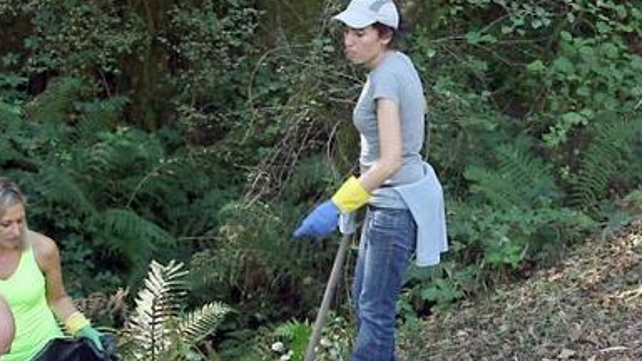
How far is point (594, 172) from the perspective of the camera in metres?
7.70

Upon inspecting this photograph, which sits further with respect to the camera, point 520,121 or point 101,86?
point 101,86

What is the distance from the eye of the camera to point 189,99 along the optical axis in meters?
10.0

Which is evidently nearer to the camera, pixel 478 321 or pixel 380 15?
pixel 380 15

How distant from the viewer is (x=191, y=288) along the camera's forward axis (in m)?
7.79

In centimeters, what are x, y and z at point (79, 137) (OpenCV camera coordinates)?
(-179, -31, 933)

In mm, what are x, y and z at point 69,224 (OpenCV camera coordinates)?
(-1730, 313, 8596)

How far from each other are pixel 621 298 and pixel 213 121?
15.8ft

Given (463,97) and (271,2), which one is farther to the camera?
(271,2)

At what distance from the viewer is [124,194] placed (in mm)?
9204

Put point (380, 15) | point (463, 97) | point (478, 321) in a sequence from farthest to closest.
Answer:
point (463, 97) → point (478, 321) → point (380, 15)

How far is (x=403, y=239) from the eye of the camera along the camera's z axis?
4926 millimetres

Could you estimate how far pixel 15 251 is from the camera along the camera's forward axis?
4865mm

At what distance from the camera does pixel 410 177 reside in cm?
488

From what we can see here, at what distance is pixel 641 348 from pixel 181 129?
18.7 ft

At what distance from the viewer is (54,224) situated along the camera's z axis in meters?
8.78

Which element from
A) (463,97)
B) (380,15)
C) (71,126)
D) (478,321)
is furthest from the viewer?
(71,126)

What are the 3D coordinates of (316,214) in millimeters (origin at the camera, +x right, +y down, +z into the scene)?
(-15, 138, 4906)

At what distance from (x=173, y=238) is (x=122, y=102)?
58.4 inches

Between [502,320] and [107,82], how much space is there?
18.3 ft

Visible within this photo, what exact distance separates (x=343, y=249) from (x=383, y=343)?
446mm

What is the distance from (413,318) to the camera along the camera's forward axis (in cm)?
668

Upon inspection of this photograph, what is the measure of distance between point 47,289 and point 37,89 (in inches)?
225
